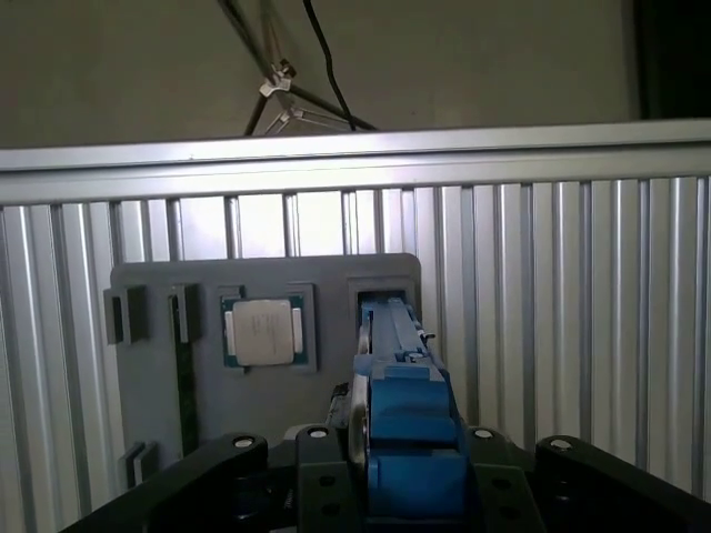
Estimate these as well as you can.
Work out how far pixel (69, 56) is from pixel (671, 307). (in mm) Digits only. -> 1347
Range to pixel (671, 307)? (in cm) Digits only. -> 30.0
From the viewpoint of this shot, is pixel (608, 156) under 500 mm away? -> Yes.
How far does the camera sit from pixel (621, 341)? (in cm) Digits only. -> 30.1
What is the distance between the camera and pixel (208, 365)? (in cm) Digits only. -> 29.2
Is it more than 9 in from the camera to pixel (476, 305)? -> Yes.
